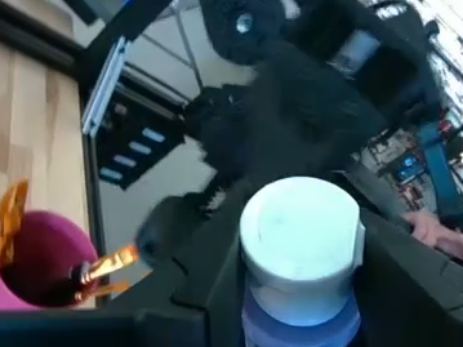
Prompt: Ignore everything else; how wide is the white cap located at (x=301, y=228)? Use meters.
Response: 0.026

